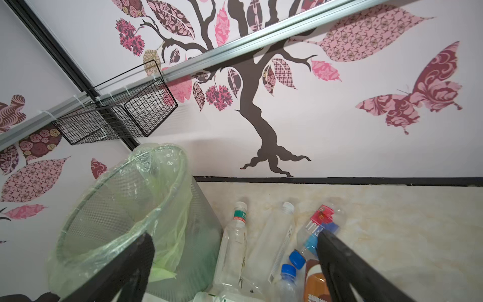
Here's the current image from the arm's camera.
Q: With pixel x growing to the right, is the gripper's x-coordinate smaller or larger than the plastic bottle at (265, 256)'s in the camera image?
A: smaller
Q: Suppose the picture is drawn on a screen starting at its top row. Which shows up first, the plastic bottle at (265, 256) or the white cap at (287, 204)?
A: the white cap
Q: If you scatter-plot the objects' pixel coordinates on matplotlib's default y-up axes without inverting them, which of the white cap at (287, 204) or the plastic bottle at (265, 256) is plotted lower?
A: the white cap
